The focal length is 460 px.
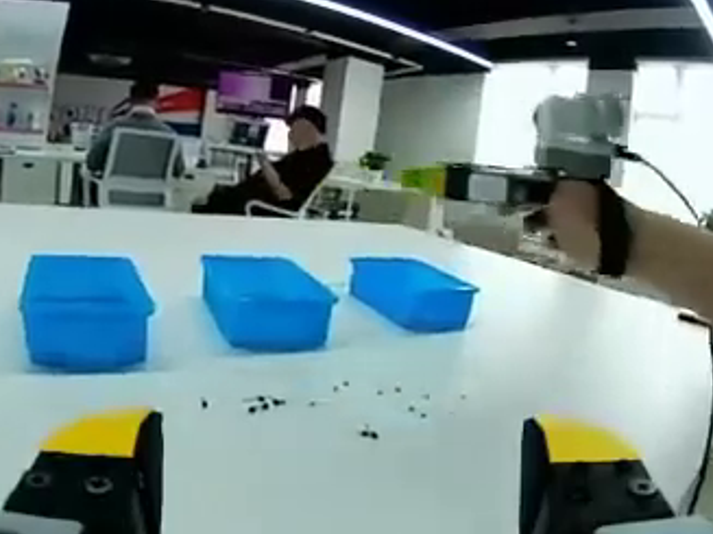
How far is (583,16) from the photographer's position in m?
3.28

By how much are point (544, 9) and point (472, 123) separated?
1640mm

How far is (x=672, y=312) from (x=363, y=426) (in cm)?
79.4

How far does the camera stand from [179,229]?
3.043 feet

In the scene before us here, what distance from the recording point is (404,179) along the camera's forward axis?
37.7cm

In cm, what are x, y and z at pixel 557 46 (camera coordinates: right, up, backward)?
(219.9, 228.0, -418.3)

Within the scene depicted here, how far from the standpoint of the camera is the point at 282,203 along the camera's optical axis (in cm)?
248.7

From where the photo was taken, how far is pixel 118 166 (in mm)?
2420

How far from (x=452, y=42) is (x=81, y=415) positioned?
5.01m

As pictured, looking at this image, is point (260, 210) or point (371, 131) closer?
point (260, 210)

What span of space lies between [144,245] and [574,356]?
0.70 m

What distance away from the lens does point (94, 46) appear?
4.09m

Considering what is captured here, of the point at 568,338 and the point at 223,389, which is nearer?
the point at 223,389

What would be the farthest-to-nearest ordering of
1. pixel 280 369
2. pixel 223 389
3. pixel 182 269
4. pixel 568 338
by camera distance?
pixel 182 269 > pixel 568 338 > pixel 280 369 > pixel 223 389

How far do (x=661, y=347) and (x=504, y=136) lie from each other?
473.5 cm

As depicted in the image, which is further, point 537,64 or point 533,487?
point 537,64

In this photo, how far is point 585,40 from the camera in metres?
3.66

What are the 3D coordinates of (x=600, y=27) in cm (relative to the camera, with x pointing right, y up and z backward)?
(218.0, 200.0, -319.7)

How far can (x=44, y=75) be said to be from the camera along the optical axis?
3.00 m

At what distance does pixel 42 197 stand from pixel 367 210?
3.26 metres

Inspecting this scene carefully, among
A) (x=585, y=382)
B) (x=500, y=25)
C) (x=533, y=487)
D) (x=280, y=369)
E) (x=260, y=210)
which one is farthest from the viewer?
(x=500, y=25)

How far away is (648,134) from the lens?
12.522 feet

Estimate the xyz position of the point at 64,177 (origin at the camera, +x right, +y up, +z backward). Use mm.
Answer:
(-2227, 626, -2949)
